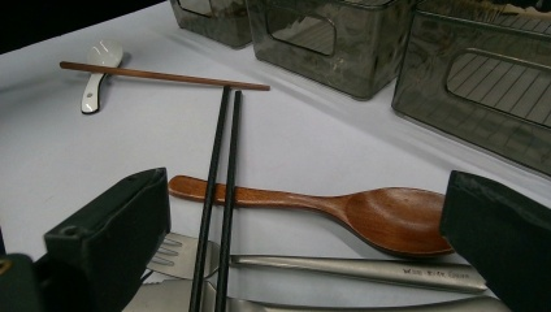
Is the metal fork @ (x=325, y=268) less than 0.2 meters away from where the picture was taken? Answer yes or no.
yes
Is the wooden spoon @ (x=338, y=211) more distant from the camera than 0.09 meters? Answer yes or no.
yes
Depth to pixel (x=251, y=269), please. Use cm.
14.9
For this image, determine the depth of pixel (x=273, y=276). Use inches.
5.7
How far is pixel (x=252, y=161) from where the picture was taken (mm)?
206
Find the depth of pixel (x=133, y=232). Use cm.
7.0
